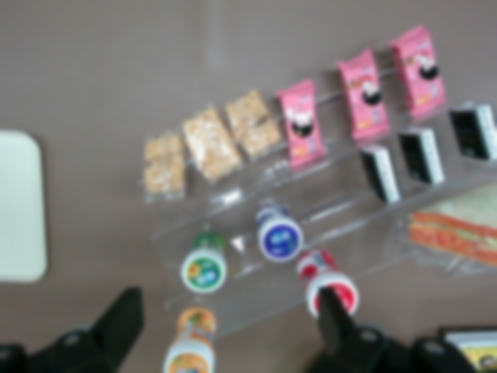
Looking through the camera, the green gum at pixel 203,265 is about 0.376 m away.
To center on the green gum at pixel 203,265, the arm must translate left.
